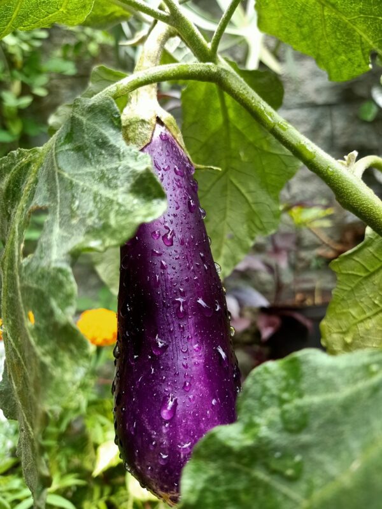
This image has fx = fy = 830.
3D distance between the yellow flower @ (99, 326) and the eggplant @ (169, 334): 44.1cm.
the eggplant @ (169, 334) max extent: 15.8cm.
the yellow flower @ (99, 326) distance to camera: 77.8cm.
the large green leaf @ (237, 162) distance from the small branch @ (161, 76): 16.4cm.
